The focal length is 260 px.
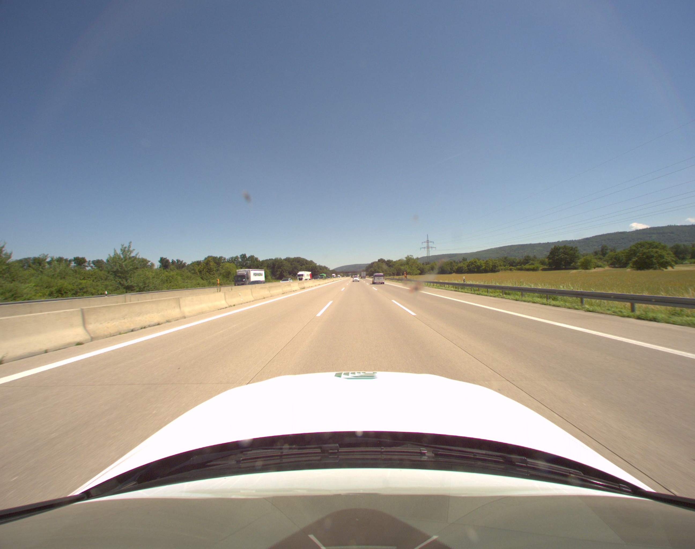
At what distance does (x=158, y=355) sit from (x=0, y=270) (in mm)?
36629

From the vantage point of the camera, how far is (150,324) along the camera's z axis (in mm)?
8359

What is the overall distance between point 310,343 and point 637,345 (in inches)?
267

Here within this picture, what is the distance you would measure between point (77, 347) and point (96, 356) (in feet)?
4.88

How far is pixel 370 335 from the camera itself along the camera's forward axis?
6555mm

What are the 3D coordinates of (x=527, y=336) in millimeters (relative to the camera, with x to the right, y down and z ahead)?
(4195, 1494, 6226)

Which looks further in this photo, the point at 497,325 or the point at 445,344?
the point at 497,325

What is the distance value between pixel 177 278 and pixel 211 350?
51902 millimetres

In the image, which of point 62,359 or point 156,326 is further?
point 156,326

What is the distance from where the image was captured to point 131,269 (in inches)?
1405

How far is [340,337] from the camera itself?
645cm

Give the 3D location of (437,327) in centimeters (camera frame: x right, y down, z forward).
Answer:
(239, 153, 732)

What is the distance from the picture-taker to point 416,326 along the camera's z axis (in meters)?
7.45

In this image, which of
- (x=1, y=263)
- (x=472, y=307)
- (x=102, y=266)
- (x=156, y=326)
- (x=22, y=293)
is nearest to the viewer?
(x=156, y=326)

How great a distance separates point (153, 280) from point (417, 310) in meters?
47.8

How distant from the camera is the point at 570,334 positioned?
6.30m

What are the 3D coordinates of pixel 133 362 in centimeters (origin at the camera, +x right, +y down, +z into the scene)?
(-401, 162, 477)

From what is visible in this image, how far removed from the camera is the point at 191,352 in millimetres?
5354

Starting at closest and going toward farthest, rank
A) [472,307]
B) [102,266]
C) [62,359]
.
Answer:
1. [62,359]
2. [472,307]
3. [102,266]

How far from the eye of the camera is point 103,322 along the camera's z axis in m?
7.00

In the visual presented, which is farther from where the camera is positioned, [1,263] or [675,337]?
[1,263]

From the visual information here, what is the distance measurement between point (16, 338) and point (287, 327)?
543 cm

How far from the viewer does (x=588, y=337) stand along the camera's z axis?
6000mm
